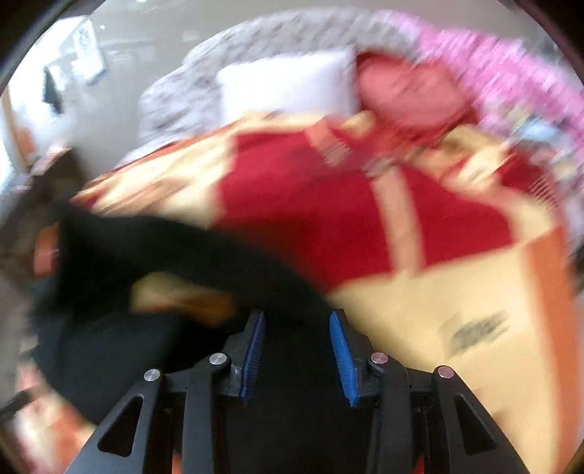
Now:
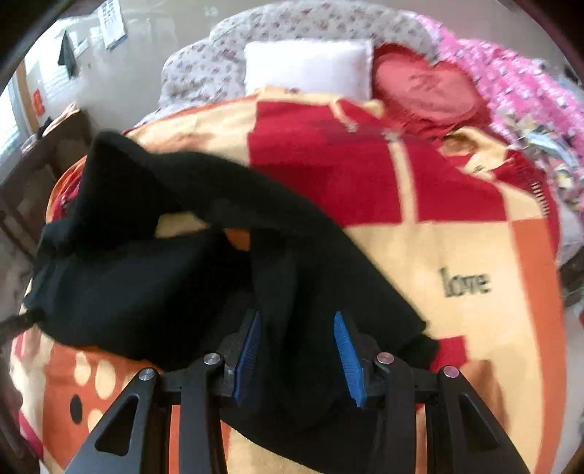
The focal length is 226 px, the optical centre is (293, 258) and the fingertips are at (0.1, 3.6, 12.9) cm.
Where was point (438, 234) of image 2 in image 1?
[440, 279]
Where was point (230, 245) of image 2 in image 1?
[207, 318]
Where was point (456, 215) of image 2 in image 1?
[459, 252]
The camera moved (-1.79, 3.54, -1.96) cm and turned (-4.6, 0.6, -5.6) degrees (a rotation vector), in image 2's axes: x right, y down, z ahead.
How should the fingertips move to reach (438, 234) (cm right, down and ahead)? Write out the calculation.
In image 1: (440, 279)
Lens distortion: too large to triangulate
Estimated depth ~ 16.9 cm
Right of the camera ~ 12.8 cm
Down from the camera ~ -2.1 cm
From the fingertips = (right, down, depth) - fingertips = (12.8, -2.1, 16.9) - (0.1, 3.6, 12.9) = (12.7, -5.7, 4.0) cm
Between the fingers? no
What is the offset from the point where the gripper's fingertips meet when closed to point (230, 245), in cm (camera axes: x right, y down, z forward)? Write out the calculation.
In image 1: (207, 318)
Lens distortion: too large to triangulate
Estimated depth ~ 17.0 cm
Right of the camera ~ -4.9 cm
Down from the camera ~ -1.0 cm
From the fingertips = (right, down, depth) - fingertips = (-4.9, -1.0, 17.0) - (0.1, 3.6, 12.9) = (-5.0, -4.6, 4.1) cm
Between the fingers? no
